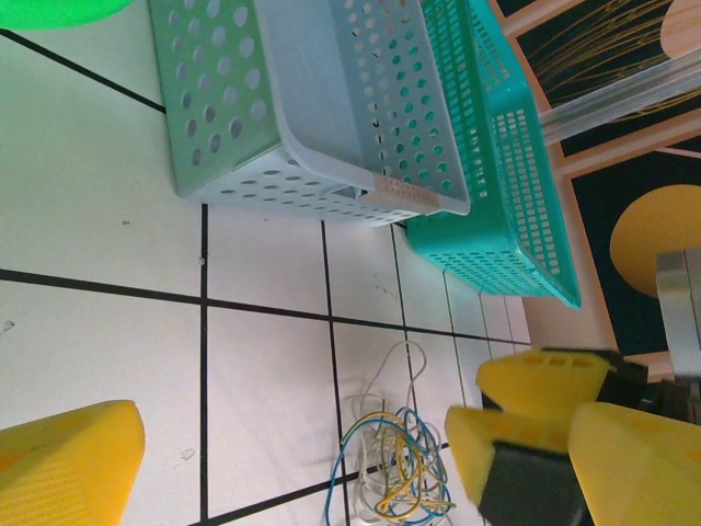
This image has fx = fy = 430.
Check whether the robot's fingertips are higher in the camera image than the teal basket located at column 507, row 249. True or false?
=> false
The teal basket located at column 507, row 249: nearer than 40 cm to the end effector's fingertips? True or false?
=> true
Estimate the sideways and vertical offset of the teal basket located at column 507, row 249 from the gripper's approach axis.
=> 12.4 cm to the right and 6.9 cm down
